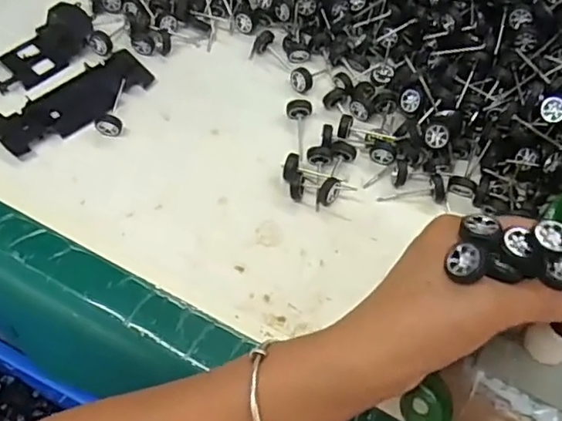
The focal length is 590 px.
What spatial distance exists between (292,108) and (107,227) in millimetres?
167

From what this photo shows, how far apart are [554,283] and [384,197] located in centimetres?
17.1

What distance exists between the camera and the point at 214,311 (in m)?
0.387

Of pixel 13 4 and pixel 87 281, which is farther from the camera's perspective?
pixel 13 4

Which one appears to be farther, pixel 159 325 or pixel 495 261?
pixel 159 325

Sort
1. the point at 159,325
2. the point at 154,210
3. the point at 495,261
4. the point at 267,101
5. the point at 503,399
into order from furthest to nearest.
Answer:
the point at 267,101
the point at 154,210
the point at 159,325
the point at 503,399
the point at 495,261

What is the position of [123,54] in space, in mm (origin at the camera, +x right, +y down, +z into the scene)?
(-130, -130, 492)

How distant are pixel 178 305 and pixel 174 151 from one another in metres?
0.127

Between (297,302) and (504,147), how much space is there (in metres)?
0.194

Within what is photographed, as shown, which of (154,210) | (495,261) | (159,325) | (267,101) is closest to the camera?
(495,261)

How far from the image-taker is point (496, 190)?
435 mm

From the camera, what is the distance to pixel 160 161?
0.449 m

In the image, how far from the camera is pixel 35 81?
47.9cm

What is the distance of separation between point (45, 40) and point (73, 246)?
201mm

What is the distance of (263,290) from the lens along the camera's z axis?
0.396 m

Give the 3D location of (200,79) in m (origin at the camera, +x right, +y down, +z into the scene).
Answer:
(-0.067, -0.108, 0.490)

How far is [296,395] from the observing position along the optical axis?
0.277 m

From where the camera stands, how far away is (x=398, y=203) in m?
0.436

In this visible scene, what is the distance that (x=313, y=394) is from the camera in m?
0.277

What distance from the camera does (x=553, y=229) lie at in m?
0.284

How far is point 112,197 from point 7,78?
0.145 m

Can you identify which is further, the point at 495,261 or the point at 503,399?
the point at 503,399

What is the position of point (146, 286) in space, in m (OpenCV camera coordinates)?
(-0.089, 0.050, 0.393)
